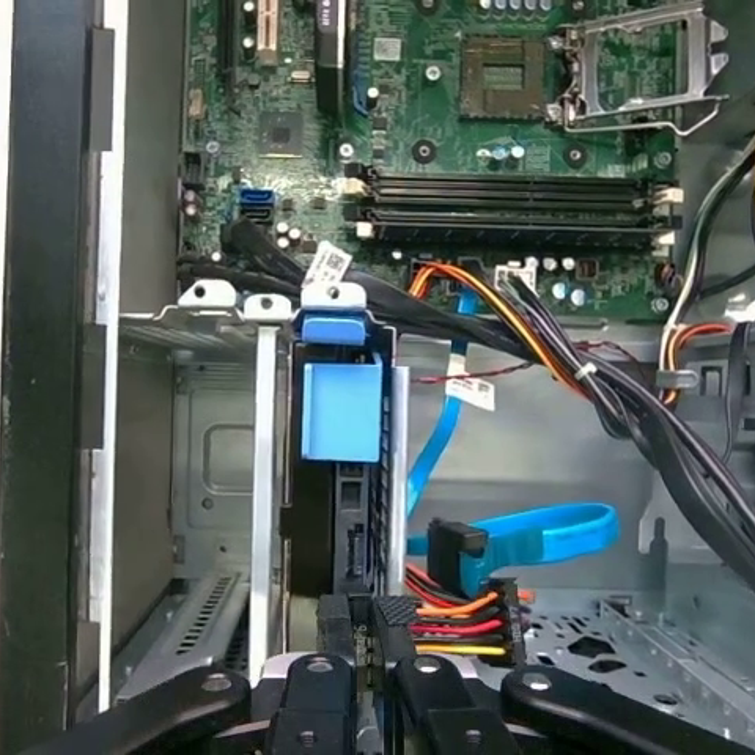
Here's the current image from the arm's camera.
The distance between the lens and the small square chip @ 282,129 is 0.31 metres.
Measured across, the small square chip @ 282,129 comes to 0.02 metres.
